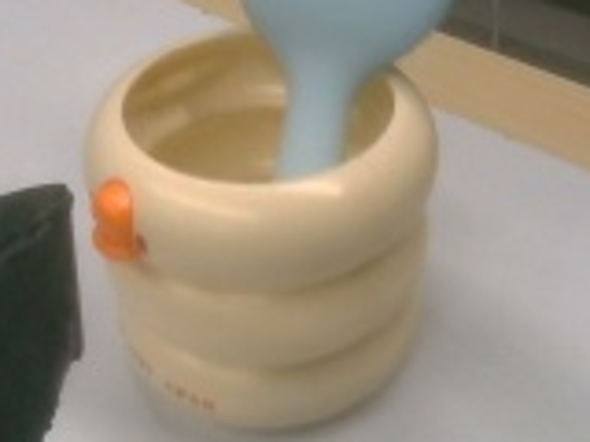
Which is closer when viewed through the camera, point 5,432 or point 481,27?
point 5,432

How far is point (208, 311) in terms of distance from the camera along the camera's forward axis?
0.732 feet

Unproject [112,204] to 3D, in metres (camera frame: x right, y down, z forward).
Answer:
(-0.047, -0.004, 0.208)

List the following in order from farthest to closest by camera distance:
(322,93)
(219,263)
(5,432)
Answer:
(322,93), (219,263), (5,432)

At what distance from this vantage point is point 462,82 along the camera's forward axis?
1.495 ft

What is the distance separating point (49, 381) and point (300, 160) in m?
0.16

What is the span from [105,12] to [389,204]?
32.6 centimetres

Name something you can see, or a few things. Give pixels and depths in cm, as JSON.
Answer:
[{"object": "cup", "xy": [267, 267], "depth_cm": 20.8}]

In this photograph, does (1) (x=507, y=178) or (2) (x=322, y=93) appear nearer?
(2) (x=322, y=93)

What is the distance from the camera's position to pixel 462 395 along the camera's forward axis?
275 mm

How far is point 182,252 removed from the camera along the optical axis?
20.7 cm

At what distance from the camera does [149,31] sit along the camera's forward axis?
46.5 cm

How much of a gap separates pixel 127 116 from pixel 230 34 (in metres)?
0.05

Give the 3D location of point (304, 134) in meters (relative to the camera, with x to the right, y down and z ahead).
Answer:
(0.003, -0.026, 0.240)

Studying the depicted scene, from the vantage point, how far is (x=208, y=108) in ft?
0.90

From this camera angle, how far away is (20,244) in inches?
3.19

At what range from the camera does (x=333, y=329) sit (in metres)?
0.23
